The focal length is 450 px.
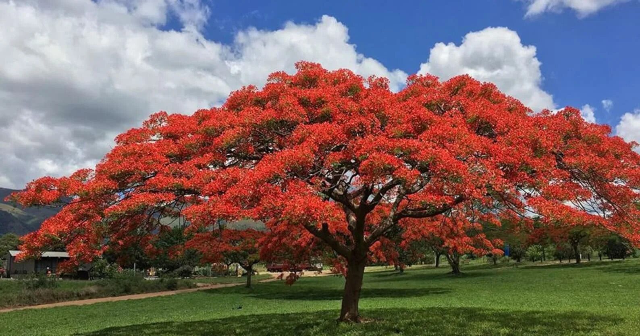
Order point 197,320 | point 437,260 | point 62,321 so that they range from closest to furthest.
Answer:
point 197,320, point 62,321, point 437,260

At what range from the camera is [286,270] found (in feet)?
80.3

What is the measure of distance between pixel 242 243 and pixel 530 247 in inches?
2405

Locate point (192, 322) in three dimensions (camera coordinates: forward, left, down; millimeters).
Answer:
(17188, 4849, 5860)

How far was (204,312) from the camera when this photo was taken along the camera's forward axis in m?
23.9

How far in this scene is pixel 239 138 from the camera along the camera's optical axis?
10.7m

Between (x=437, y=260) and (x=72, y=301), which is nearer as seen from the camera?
(x=72, y=301)

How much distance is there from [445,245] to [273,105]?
2299 centimetres

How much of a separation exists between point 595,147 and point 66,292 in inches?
1572

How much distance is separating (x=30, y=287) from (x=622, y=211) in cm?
4317

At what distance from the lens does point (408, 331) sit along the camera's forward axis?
37.5 ft

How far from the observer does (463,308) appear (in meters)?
17.1

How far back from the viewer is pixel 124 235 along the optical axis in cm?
1202

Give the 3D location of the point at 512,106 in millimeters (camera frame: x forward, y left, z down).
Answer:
(12250, -5203, -1676)

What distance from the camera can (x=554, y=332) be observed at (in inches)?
424

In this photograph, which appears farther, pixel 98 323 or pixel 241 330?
pixel 98 323

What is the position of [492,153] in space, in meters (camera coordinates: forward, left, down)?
(9.66, -3.69, -0.31)

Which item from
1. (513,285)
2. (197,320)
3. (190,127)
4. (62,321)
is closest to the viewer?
(190,127)

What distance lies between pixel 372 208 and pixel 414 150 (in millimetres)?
4149

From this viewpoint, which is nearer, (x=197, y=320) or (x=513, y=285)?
(x=197, y=320)

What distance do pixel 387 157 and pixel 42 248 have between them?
7.28 meters

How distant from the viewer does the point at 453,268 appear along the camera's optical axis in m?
51.0

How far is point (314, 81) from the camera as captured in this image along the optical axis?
1249cm
